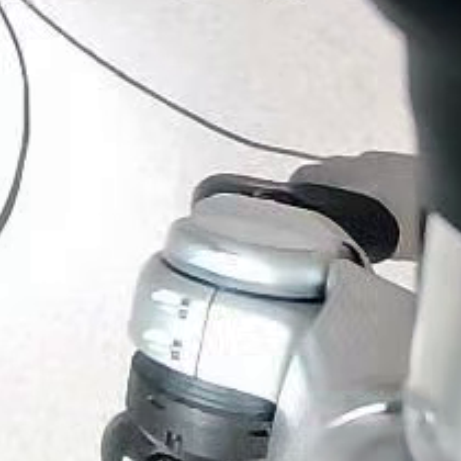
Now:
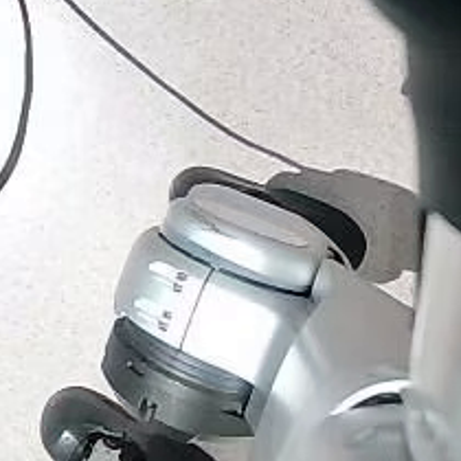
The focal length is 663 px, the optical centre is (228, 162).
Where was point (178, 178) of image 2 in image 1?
[197, 189]
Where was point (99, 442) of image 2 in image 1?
out of view
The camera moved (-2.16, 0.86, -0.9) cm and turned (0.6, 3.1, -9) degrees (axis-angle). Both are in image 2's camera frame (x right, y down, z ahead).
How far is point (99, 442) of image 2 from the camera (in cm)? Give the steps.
In image 1: out of view, so can't triangulate
Depth by eye: about 58.8 cm
